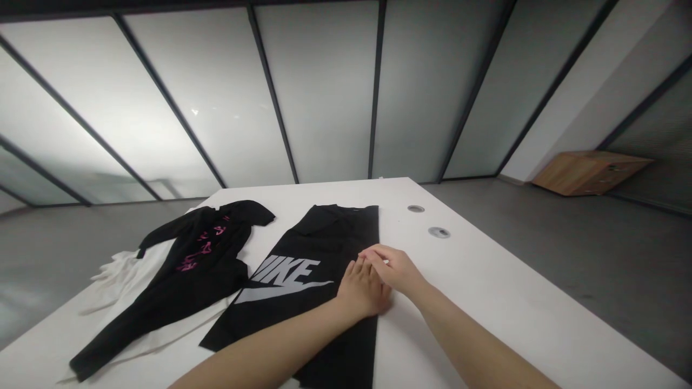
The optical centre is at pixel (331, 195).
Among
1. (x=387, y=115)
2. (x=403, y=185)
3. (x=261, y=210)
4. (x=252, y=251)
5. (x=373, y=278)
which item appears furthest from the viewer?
(x=387, y=115)

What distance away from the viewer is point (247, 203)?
2.799ft

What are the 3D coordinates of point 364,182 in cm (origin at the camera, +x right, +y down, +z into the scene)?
(20.3, -10.5, 104.1)

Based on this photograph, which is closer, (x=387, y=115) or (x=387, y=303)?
(x=387, y=303)

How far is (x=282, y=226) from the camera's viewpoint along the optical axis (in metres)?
0.67

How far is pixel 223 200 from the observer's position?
905 millimetres

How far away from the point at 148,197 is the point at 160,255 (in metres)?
3.22

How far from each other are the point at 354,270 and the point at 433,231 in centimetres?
35.1

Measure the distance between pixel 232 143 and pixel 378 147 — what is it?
1.72 metres

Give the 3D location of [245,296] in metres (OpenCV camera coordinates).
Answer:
(-0.214, 0.335, 0.421)

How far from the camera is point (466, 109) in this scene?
1849 mm

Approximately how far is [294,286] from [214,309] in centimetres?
18.6

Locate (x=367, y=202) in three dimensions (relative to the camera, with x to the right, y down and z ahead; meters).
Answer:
(0.175, 0.045, 0.805)

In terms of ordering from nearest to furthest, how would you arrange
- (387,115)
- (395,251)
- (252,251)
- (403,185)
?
(395,251) → (252,251) → (403,185) → (387,115)

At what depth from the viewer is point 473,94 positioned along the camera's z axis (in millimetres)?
1741

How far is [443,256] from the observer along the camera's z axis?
482 millimetres

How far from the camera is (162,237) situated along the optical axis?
1.940ft

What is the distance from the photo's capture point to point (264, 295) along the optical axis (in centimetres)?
42.2

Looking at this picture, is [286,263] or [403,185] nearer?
[286,263]

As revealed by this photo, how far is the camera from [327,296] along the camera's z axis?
42.6cm

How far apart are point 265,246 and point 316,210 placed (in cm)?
28.0

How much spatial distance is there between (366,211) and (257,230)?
45.0 centimetres

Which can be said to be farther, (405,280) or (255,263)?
(255,263)
